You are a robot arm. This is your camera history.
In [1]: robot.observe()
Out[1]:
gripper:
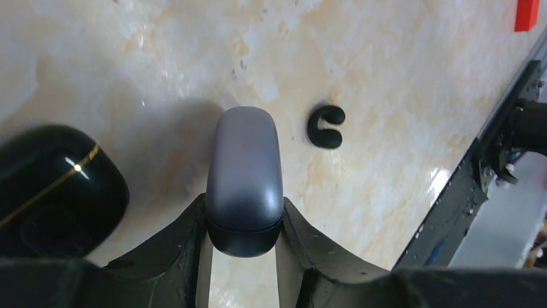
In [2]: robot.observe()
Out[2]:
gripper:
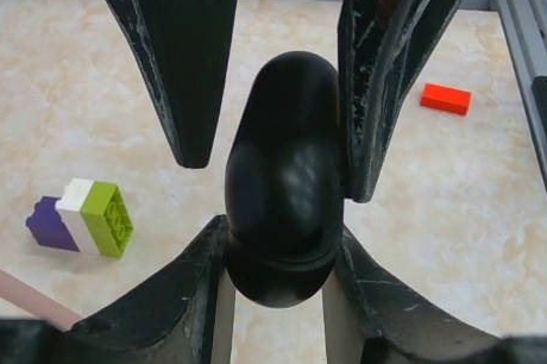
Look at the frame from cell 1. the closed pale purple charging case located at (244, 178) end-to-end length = 0.057 meters
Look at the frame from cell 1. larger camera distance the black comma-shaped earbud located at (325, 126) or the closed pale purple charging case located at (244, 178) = the black comma-shaped earbud
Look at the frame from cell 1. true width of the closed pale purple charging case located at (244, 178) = 0.026 meters
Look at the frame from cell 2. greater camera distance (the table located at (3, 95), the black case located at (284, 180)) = the table
